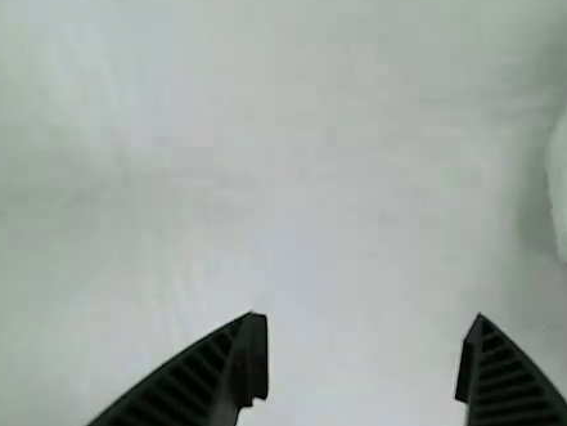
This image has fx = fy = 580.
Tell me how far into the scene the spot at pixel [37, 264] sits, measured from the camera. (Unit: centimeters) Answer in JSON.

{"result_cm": 24}

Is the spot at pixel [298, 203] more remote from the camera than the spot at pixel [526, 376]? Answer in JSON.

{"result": true}

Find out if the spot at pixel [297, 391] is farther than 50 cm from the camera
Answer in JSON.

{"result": false}

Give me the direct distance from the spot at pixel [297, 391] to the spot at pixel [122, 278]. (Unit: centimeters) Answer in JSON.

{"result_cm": 9}

